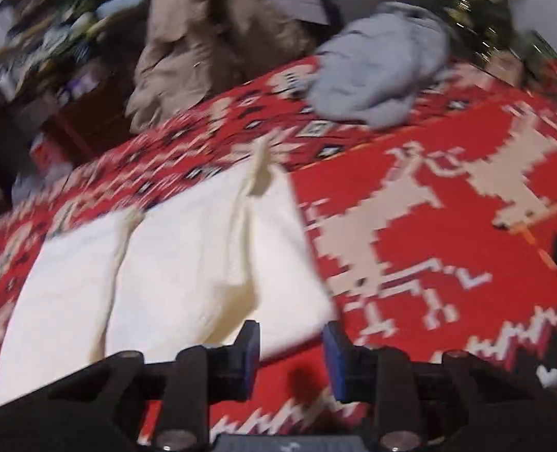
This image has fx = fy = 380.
i need the depth for the point at <215, 218>
No need to be exact.

29 centimetres.

Please report the distance between the lens and the point at <451, 299>. No need to be exact.

18 centimetres.

What is the depth value of the point at <43, 148>? No need to be exact.

189 centimetres.

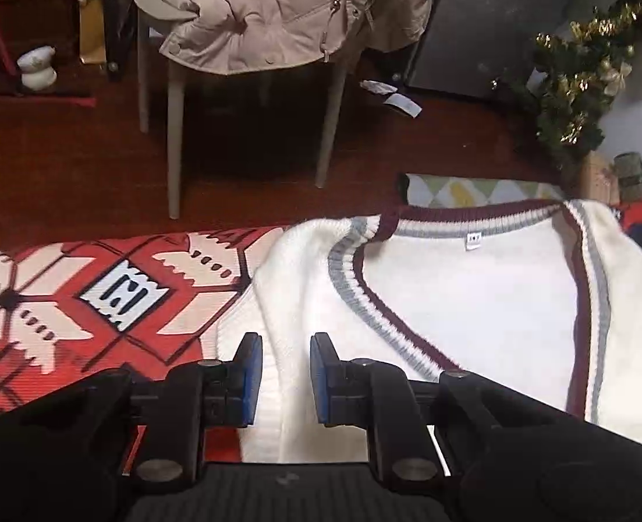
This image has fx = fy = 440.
i need the depth for the point at <369, 193>
No need to be exact.

104 centimetres.

Please report the distance between the lens and the point at <421, 133>. No need to be exact.

126 centimetres.

What is the depth value of the point at <132, 94>? No need to be exact.

111 centimetres.

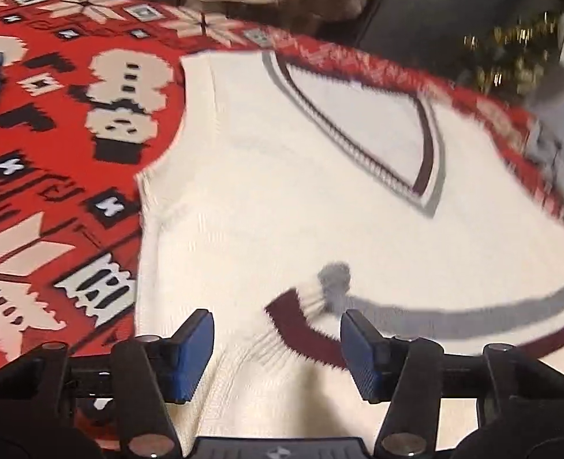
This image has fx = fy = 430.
i need the depth for the point at <40, 73>
No need to be exact.

27 centimetres.

Please report the distance between the lens and the point at <458, 31>. No need to be exact.

152 centimetres.

What is the depth value of the point at <257, 86>? No need to be exact.

35 centimetres.

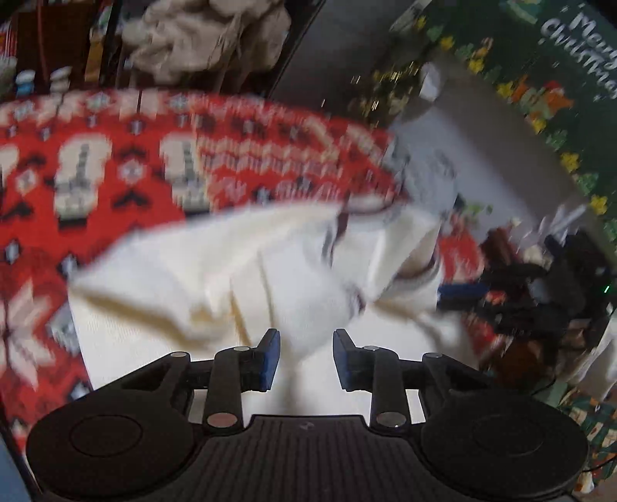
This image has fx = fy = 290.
i need the depth for the point at <294, 399>
No need to be exact.

21 centimetres.

Please report the distance between the lens and the point at <306, 40>. No need to be exact.

113 centimetres.

What is the depth value of the point at <151, 192>? No need to be exact.

25 centimetres.

